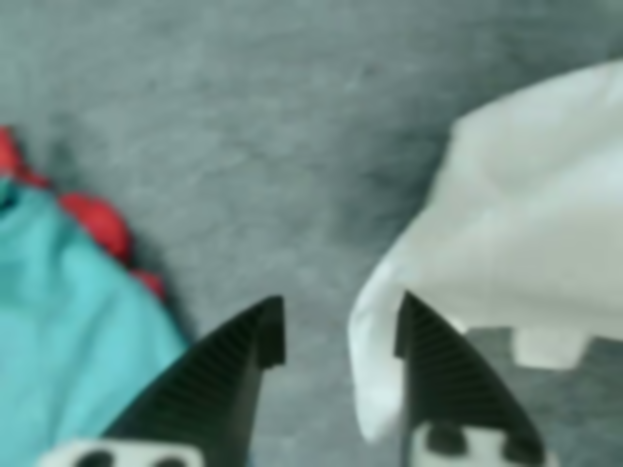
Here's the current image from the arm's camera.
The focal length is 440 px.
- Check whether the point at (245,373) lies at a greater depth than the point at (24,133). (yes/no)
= no
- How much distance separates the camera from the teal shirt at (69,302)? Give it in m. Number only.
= 0.177
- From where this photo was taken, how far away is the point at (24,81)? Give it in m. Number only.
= 0.198
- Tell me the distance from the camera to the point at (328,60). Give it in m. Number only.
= 0.183
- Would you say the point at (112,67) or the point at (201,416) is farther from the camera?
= point at (112,67)
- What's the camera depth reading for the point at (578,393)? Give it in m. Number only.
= 0.188
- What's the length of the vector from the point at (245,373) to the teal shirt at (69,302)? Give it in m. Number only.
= 0.112
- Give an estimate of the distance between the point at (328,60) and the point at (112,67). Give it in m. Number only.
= 0.095
